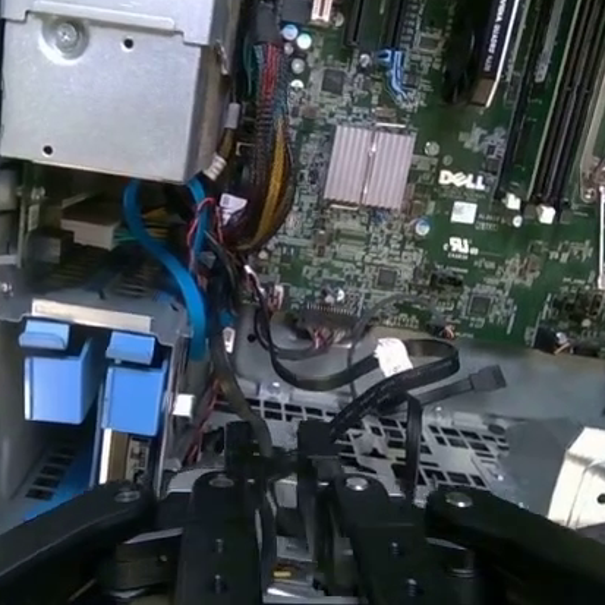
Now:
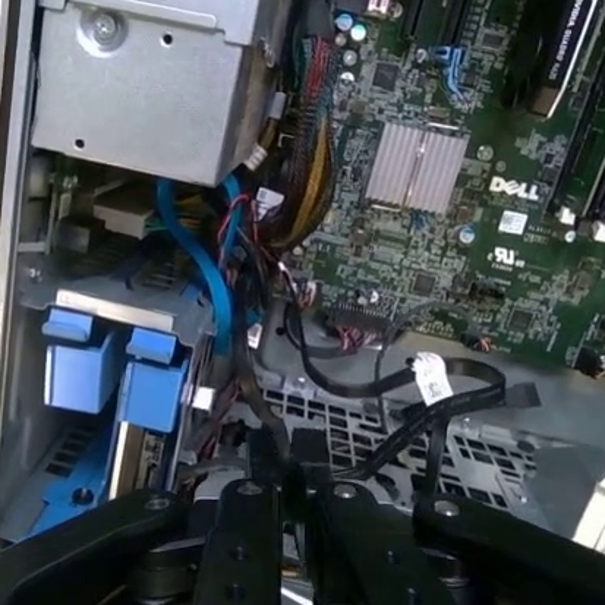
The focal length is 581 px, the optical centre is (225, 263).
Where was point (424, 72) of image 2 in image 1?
[368, 76]
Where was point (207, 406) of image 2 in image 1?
[187, 412]
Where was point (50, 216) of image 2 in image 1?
[20, 228]
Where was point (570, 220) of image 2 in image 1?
[516, 205]
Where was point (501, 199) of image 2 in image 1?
[451, 191]
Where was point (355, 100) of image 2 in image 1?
[306, 106]
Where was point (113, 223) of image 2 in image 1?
[82, 235]
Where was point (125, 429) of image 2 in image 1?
[109, 437]
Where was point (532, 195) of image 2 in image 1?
[479, 185]
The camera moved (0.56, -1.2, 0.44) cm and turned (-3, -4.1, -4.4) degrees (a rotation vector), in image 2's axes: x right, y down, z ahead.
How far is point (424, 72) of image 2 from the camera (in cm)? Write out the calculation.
In image 1: (368, 76)
Lens distortion: small
Corrected for the turn = (368, 76) rotated by (3, 4.1, 4.4) degrees = (432, 51)
Parallax in y = 51 - 72 = -21 px
Pixels from centre = 51 - 263 = -212 px
Depth = (focal length * move down - pixels from centre * move ahead) / parallax = (581 * (-1.2) - (-212) * 0.44) / (-21) = (-697.2 - (-93.28)) / (-21) = -603.92 / (-21) = 28.8 cm
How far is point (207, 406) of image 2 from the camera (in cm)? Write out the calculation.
In image 1: (187, 412)
Lens distortion: small
Corrected for the turn = (187, 412) rotated by (3, 4.1, 4.4) degrees = (219, 378)
Parallax in y = 378 - 406 = -28 px
Pixels from centre = 378 - 263 = 115 px
Depth = (focal length * move down - pixels from centre * move ahead) / parallax = (581 * (-1.2) - 115 * 0.44) / (-28) = (-697.2 - 50.6) / (-28) = -747.8 / (-28) = 26.7 cm
